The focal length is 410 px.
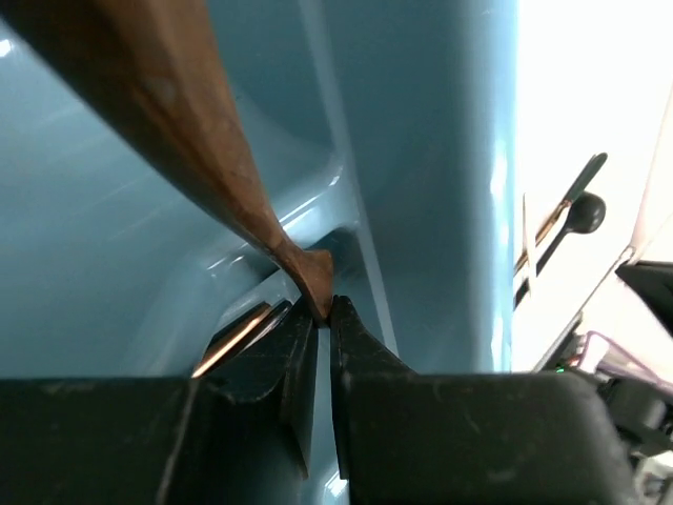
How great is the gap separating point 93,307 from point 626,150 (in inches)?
23.27

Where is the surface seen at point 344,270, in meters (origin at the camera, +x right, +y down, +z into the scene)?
(0.002, 0.004, 0.146)

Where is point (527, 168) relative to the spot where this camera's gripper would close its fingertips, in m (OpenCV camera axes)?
(0.156, -0.088, 0.177)

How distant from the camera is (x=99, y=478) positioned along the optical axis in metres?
0.029

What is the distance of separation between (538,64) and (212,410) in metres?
0.324

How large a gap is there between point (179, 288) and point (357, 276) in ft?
0.223

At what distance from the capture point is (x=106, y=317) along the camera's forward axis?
0.148m

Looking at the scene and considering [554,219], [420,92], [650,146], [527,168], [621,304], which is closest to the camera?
[420,92]

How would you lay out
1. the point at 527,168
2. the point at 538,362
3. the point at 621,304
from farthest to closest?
1. the point at 621,304
2. the point at 538,362
3. the point at 527,168

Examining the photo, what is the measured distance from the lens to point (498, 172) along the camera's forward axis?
0.097 meters

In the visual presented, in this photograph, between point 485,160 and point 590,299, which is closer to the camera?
point 485,160

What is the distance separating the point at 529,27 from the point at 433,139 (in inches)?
8.97

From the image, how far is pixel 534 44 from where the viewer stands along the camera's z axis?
272mm

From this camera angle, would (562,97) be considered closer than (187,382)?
No

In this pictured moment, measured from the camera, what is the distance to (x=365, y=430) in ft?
0.102

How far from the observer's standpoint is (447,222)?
108mm

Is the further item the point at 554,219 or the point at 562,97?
the point at 554,219

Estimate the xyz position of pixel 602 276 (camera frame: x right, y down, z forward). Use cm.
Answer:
(41.2, 2.8, 64.0)

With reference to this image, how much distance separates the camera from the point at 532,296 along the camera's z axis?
436 millimetres

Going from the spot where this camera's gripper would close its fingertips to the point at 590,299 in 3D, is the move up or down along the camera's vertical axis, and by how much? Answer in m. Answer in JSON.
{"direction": "down", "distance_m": 0.048}

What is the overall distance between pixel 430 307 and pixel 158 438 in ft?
0.372

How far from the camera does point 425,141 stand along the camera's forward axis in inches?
3.78

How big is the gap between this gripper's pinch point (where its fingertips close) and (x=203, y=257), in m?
0.050

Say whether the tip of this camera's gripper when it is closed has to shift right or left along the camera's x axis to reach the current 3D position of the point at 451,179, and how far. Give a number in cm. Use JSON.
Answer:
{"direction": "right", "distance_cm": 3.3}

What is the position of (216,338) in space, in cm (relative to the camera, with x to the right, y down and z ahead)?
(-4.9, 3.2, 16.5)

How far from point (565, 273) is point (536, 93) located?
27.3 cm

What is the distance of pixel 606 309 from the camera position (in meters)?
0.733
